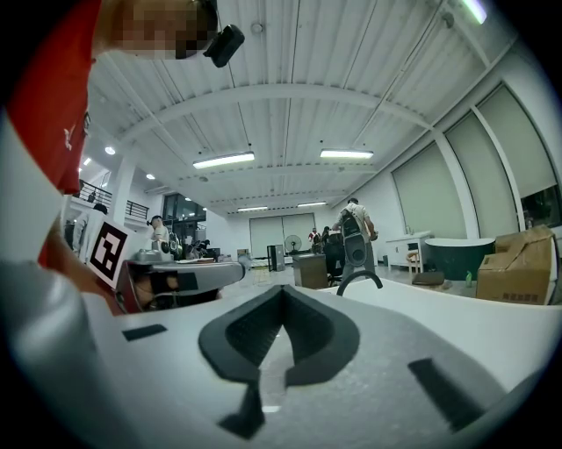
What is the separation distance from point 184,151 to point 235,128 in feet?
3.939

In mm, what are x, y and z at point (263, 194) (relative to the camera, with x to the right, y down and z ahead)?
(-662, -995, 4756)

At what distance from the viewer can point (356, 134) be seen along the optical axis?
2.159m

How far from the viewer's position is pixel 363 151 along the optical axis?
221.7cm

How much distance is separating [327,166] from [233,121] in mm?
2452

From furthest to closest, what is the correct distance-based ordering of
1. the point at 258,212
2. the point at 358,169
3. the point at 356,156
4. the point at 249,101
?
the point at 258,212 → the point at 358,169 → the point at 356,156 → the point at 249,101

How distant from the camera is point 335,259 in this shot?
96.39 inches

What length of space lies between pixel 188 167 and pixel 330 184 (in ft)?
14.177

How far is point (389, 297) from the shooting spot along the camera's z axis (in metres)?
0.819

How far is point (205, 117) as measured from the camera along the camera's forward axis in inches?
60.40

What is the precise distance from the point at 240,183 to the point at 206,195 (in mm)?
1430

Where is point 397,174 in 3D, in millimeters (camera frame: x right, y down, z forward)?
(3073, -1265, 2764)

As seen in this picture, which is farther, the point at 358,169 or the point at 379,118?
the point at 358,169

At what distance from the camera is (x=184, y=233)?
682.5cm

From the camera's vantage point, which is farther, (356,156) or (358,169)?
(358,169)

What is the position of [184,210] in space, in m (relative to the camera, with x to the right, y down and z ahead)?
(-5.985, -0.648, 7.099)

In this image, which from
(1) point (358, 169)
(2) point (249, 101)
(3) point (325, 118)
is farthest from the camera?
(1) point (358, 169)

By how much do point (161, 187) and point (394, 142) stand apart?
36.341ft

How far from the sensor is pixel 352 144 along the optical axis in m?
2.224

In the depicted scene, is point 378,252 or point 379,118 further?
point 378,252

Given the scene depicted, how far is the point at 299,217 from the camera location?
234.69 inches

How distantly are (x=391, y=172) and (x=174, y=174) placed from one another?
577.5cm

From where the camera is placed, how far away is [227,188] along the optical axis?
156.99 inches
